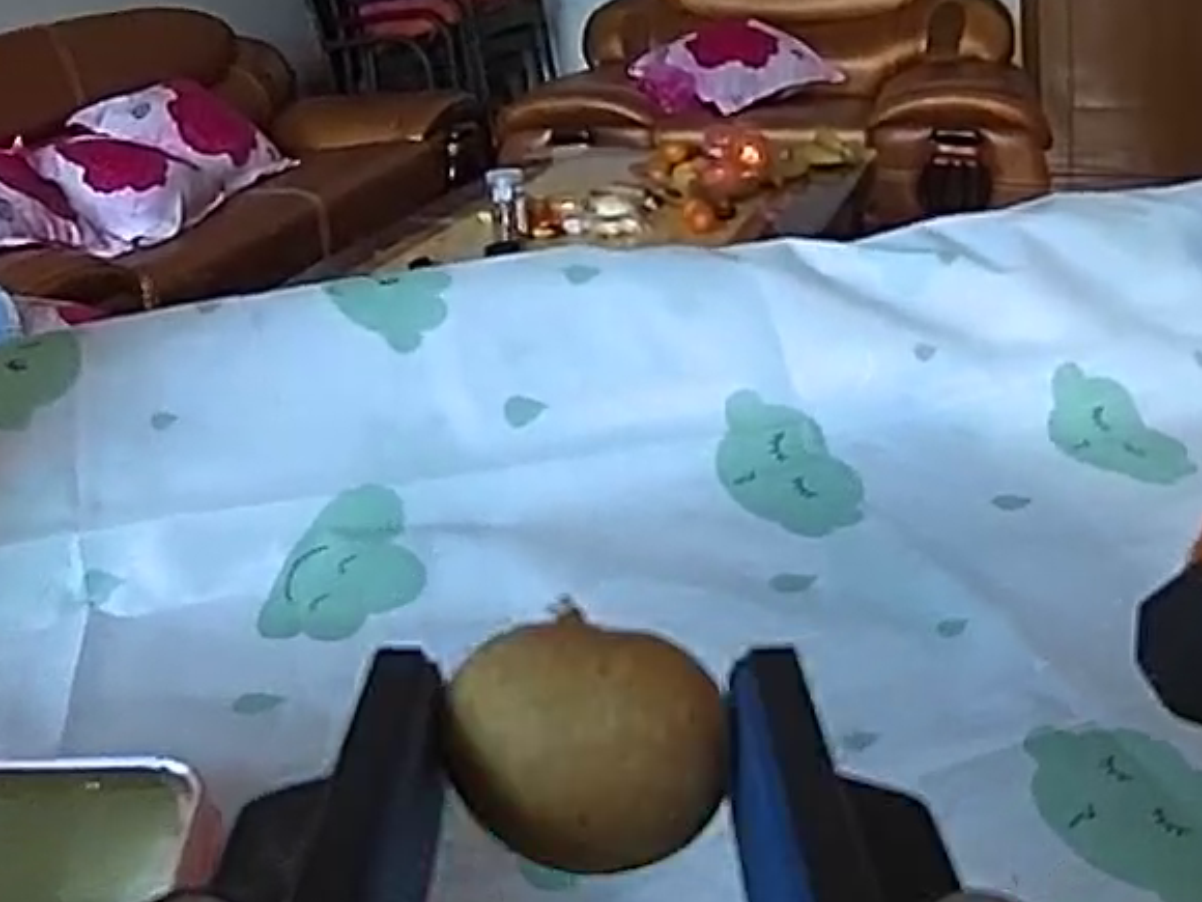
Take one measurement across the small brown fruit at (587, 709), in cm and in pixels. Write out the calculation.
Real span: about 2.3 cm
Opposite edges: (587, 618), (587, 876)
Span in the image = 876 - 618 = 258 px
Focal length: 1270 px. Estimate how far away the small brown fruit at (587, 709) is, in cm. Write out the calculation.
Distance from the camera = focal length * real span / span in the image = 1270 * 2.3 / 258 = 11.3 cm
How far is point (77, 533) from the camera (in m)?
0.37
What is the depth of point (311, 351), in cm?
41.9
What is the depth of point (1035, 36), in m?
4.08
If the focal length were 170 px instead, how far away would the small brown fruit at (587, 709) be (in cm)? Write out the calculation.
Distance from the camera = focal length * real span / span in the image = 170 * 2.3 / 258 = 1.5 cm
